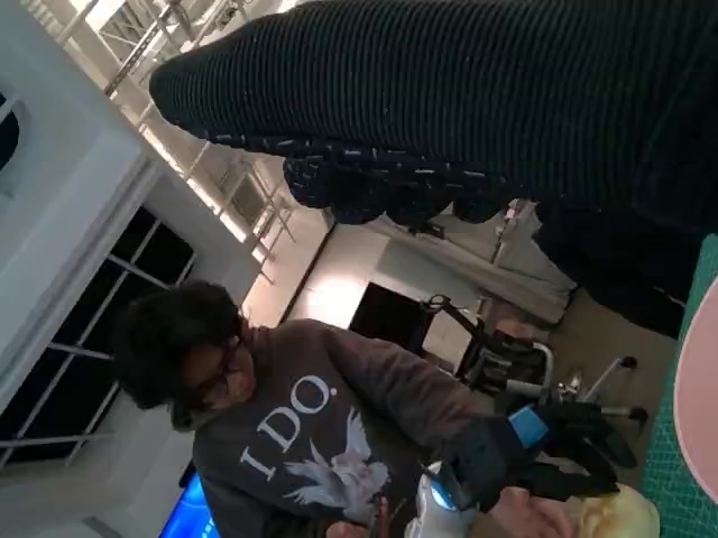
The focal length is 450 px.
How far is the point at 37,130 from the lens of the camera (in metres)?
1.938

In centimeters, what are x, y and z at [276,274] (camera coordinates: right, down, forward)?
(-87.3, 6.7, 486.9)

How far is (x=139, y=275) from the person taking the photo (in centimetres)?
305.3

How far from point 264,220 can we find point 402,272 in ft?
4.896

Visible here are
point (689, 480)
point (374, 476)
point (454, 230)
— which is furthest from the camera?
point (454, 230)

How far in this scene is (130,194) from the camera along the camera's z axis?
2112 mm

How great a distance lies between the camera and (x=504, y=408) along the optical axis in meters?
2.281

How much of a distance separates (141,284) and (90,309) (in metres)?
0.402

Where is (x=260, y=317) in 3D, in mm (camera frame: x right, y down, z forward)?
(-1021, 528, 4766)

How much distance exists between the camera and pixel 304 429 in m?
0.776

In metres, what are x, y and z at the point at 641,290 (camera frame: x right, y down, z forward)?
(0.907, 0.074, 1.435)

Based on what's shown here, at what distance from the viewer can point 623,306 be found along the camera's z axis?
1493 millimetres

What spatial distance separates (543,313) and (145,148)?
3525 mm

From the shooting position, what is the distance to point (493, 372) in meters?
2.412

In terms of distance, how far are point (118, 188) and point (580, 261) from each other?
191.3 cm

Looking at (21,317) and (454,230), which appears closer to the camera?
(21,317)

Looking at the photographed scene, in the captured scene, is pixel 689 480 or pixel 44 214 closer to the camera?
pixel 689 480

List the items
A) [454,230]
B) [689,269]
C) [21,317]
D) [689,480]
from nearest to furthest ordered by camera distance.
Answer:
[689,480] → [689,269] → [21,317] → [454,230]

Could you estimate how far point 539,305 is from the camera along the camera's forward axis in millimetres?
4149

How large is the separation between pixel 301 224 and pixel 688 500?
4693mm

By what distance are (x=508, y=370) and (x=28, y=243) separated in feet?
7.875

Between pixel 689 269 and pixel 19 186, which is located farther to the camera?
pixel 19 186

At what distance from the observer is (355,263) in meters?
4.781
